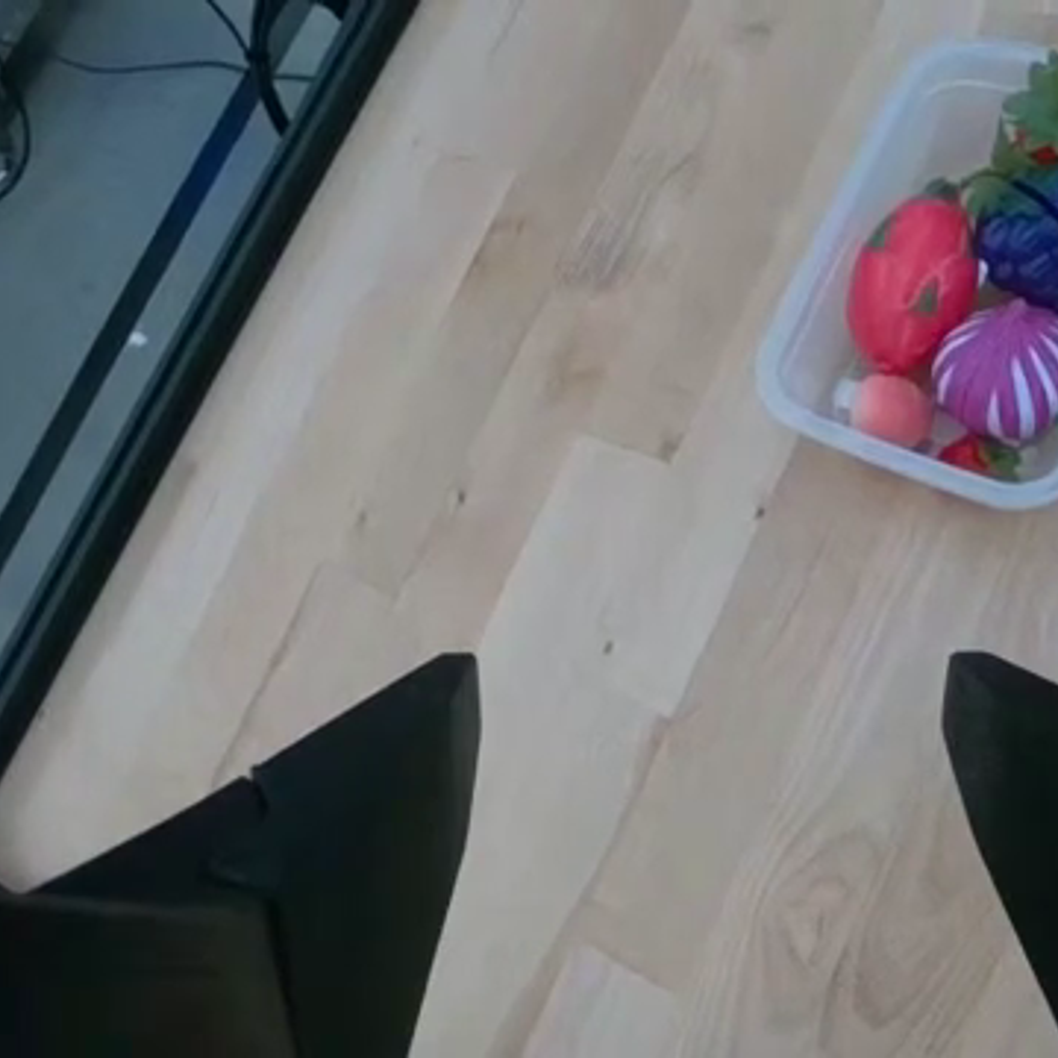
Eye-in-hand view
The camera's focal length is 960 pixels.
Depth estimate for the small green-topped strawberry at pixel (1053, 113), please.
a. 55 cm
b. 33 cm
b
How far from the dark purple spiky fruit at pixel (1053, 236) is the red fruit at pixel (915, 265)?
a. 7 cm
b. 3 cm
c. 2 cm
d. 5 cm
d
